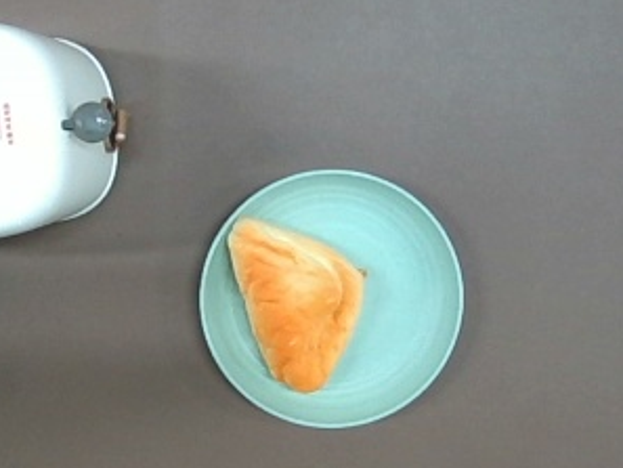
Prompt: Which one is closer to the lens, the surface at <456, 464> or the surface at <1, 137>, in this image?
Response: the surface at <1, 137>

Prompt: The surface at <177, 395> closer than 36 cm to the lens?
Response: no

Prompt: How far is the surface at <603, 292> from where the picture was taken?
Response: ~64.1 cm

Prompt: i need the depth for the surface at <359, 59>
Response: ~61.4 cm

Prompt: Give me the range from the camera to the surface at <259, 59>.
Response: ~61.2 cm

